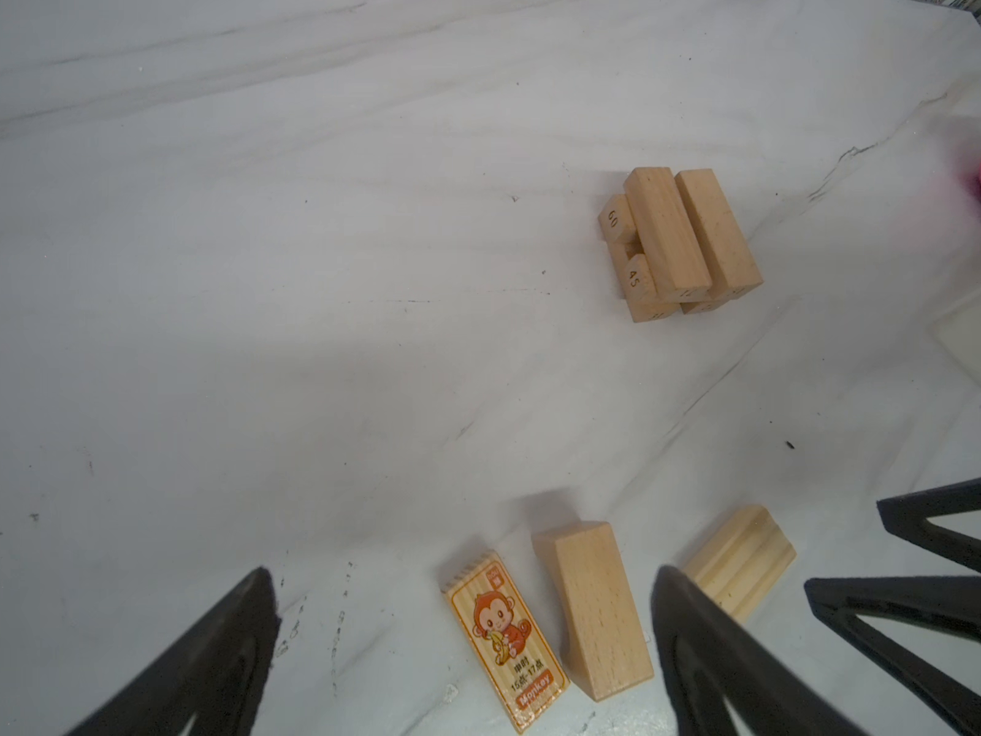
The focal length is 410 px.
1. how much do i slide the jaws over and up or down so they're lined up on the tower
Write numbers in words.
twelve centimetres to the right and four centimetres up
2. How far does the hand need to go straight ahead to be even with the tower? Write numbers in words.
seventeen centimetres
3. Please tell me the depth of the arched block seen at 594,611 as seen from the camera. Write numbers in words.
eighteen centimetres
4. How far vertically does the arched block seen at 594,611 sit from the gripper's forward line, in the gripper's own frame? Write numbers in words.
eight centimetres down
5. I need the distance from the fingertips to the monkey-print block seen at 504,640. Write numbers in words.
eleven centimetres
